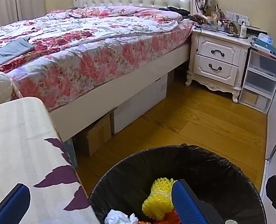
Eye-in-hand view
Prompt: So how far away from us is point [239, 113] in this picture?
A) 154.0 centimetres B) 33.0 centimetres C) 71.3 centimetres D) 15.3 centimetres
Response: A

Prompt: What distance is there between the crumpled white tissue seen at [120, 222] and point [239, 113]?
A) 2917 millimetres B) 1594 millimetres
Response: B

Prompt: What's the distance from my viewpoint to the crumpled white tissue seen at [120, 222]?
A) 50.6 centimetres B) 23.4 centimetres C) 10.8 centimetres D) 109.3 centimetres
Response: B

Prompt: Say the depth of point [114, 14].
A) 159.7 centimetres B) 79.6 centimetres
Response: A

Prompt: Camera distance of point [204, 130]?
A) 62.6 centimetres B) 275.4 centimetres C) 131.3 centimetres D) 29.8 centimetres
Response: C

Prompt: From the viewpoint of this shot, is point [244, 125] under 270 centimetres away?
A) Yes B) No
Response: A

